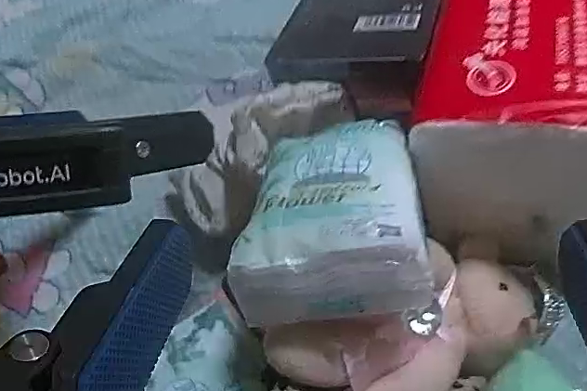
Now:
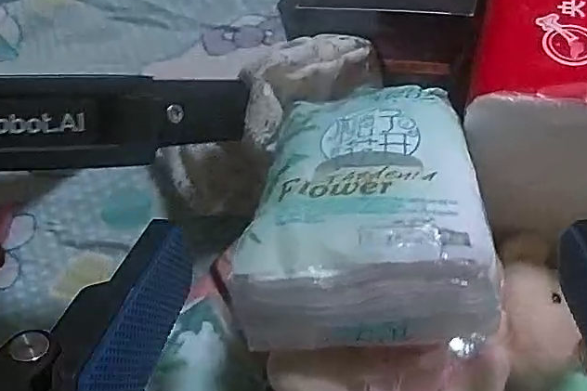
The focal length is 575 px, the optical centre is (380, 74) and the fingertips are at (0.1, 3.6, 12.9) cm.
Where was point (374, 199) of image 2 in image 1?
[332, 206]
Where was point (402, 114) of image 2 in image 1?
[357, 143]
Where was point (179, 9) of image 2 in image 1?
[185, 66]
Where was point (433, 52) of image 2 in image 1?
[396, 90]
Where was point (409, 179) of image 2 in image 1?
[359, 191]
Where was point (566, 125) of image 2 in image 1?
[488, 144]
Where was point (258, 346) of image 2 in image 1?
[254, 325]
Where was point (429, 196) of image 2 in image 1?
[373, 202]
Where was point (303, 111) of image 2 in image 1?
[284, 145]
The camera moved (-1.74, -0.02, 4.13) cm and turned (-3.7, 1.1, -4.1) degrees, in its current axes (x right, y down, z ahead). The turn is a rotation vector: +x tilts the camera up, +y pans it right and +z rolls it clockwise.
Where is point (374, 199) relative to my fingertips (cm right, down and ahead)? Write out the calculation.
Same point in image 1: (332, 206)
Lens distortion: small
Corrected for the turn = (332, 206) rotated by (3.7, -1.1, 4.1) degrees = (314, 164)
Parallax in x = 314 − 374 = -60 px
Pixels from centre = 314 − 380 = -66 px
Depth = (focal length × move right − pixels from centre × move ahead) ÷ parallax = (575 × (-1.74) − (-66) × 4.13) ÷ (-60) = (-1000.5 − (-272.58)) ÷ (-60) = -727.92 ÷ (-60) = 12.1 cm
Right of the camera = (x − centre x) × depth ÷ focal length = (374 − 380) × 12.1 ÷ 575 = -0.1 cm
Down from the camera = (y − centre y) × depth ÷ focal length = (199 − 74) × 12.1 ÷ 575 = 2.6 cm
From the fingertips = (right, down, depth) − fingertips = (-0.1, 2.6, 12.1) − (0.1, 3.6, 12.9) = (-0.2, -1.0, -0.8) cm
If I closed now, would that point be between the fingertips? maybe
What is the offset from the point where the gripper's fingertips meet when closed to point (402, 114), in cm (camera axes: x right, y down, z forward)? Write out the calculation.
Same point in image 1: (357, 143)
Lens distortion: small
Corrected for the turn = (357, 143) rotated by (3.7, -1.1, 4.1) degrees = (343, 103)
Parallax in x = 343 − 402 = -59 px
Pixels from centre = 343 − 380 = -37 px
Depth = (focal length × move right − pixels from centre × move ahead) ÷ parallax = (575 × (-1.74) − (-37) × 4.13) ÷ (-59) = (-1000.5 − (-152.81)) ÷ (-59) = -847.69 ÷ (-59) = 14.4 cm
Right of the camera = (x − centre x) × depth ÷ focal length = (402 − 380) × 14.4 ÷ 575 = 0.6 cm
Down from the camera = (y − centre y) × depth ÷ focal length = (114 − 74) × 14.4 ÷ 575 = 1.0 cm
From the fingertips = (right, down, depth) − fingertips = (0.6, 1.0, 14.4) − (0.1, 3.6, 12.9) = (0.5, -2.6, 1.5) cm
If I closed now, would that point be between the fingertips? no
